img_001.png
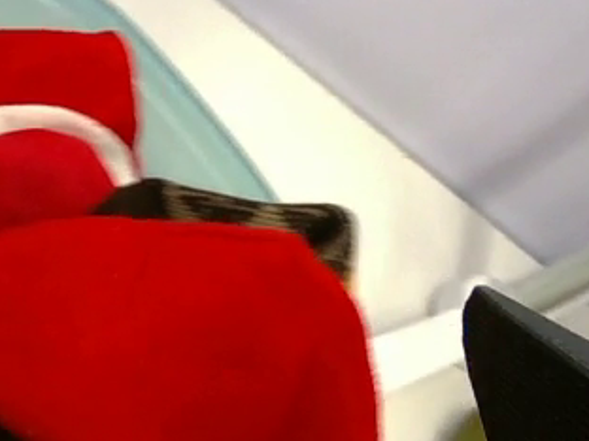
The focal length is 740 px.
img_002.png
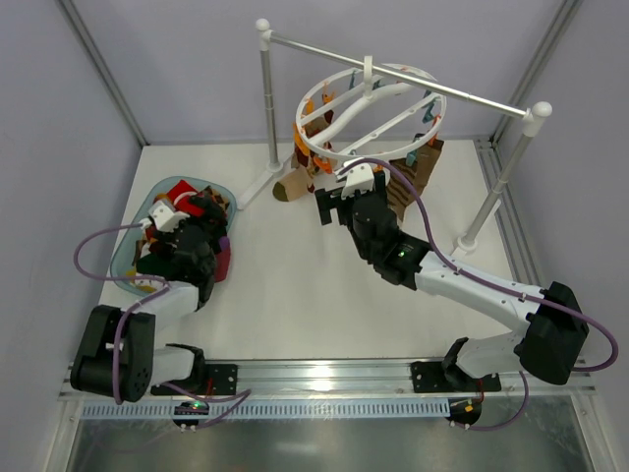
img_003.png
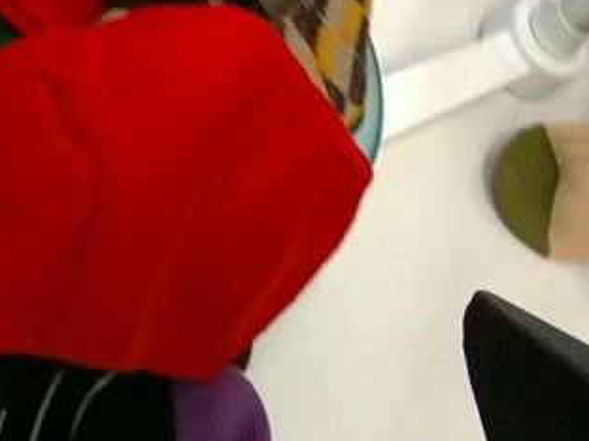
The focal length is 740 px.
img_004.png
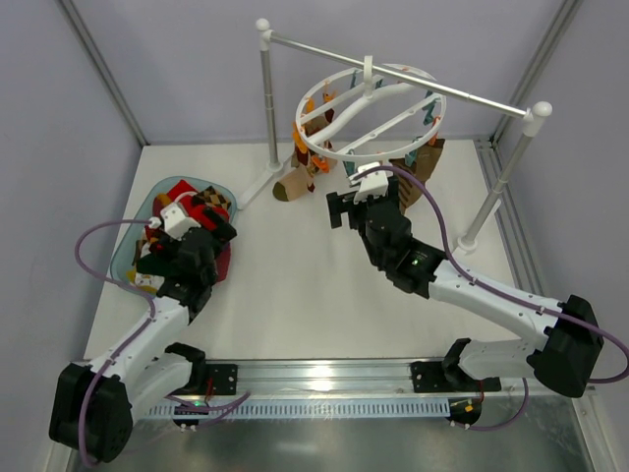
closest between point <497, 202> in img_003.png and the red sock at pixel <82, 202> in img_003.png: The red sock at pixel <82, 202> in img_003.png
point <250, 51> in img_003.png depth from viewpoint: 150 mm
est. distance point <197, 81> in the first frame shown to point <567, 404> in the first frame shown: 374 mm
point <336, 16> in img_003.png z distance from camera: 200 mm
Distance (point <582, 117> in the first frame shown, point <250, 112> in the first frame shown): 231 mm
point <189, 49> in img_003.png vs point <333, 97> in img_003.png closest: Point <189, 49> in img_003.png
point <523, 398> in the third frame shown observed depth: 122 mm
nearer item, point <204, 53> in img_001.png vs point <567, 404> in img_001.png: Point <567, 404> in img_001.png
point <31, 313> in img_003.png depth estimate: 122 mm
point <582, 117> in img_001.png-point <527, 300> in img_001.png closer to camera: Point <527, 300> in img_001.png
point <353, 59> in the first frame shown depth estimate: 542 mm
